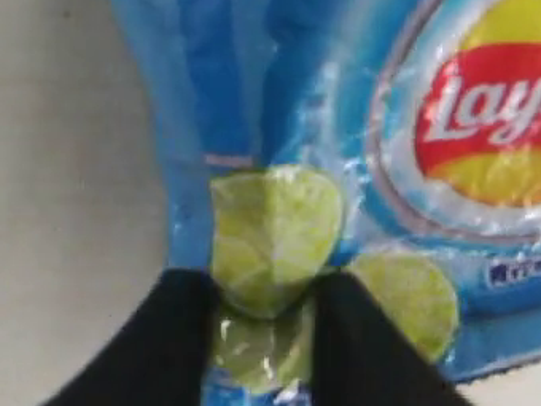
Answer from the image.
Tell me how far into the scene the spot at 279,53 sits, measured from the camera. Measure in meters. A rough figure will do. Its depth is about 0.09 m.
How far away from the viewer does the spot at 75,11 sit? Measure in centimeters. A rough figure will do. It's roughly 12 cm from the lens.
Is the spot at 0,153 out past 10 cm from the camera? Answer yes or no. Yes.
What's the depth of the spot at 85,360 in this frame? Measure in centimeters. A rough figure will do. 9 cm.
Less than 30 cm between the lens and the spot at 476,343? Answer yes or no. Yes.
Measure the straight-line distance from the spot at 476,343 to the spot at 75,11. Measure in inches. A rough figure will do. Roughly 3 in.
